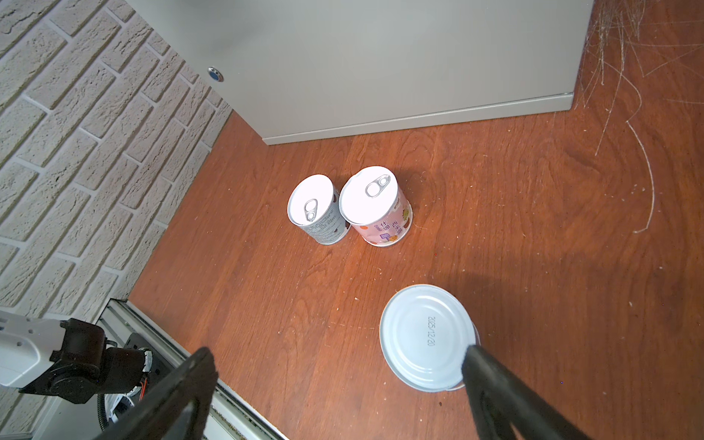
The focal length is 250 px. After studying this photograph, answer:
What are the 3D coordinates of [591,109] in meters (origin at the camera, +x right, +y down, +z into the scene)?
(0.257, -0.111, 0.286)

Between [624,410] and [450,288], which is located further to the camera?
[450,288]

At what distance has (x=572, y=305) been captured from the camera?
226mm

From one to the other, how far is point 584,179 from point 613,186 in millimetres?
21

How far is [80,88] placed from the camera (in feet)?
1.78

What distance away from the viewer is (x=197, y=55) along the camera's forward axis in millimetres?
401

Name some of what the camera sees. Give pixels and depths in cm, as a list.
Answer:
- pale blue can (318,210): 33.0 cm
- pink can (376,207): 28.8 cm
- small round lock (215,74): 42.2 cm

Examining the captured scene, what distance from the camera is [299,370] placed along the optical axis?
0.31 metres

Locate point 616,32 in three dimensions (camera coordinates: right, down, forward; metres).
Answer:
(0.307, -0.205, 0.310)

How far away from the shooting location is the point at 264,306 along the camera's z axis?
14.94 inches

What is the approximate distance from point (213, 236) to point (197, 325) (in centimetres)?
17.4

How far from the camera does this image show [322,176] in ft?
1.15

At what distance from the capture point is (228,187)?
587 mm

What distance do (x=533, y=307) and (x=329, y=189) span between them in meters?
0.24

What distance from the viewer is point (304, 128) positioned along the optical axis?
48.4 centimetres

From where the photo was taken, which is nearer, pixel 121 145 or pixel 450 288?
pixel 450 288

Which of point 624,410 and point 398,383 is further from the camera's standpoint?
point 398,383

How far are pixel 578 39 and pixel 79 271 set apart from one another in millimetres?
959
